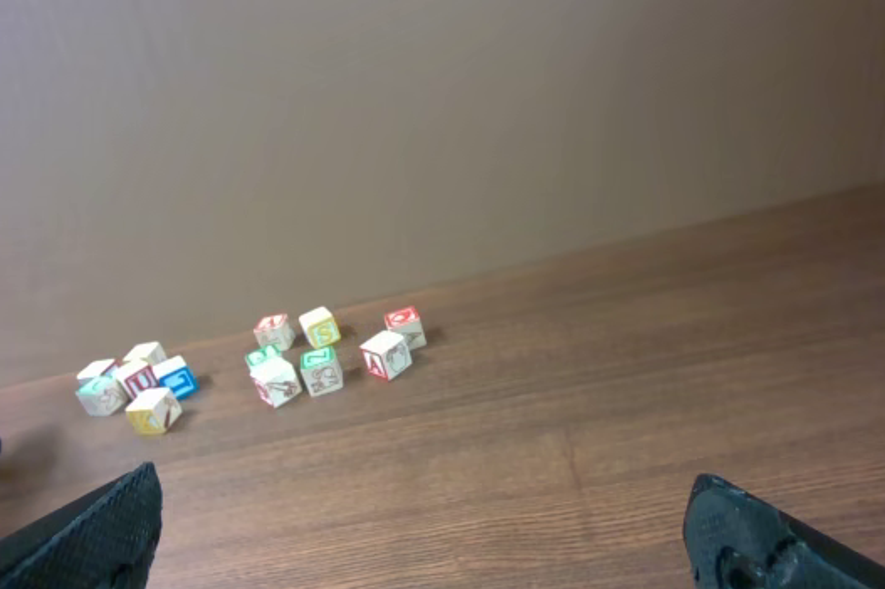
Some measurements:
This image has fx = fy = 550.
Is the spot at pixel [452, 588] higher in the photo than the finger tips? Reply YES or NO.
NO
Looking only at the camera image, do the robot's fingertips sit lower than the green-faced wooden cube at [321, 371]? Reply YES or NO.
YES
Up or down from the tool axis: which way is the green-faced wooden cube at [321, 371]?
Down
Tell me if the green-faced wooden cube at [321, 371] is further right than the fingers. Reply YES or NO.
NO
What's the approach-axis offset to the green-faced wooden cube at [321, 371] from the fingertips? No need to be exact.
Around 33 centimetres
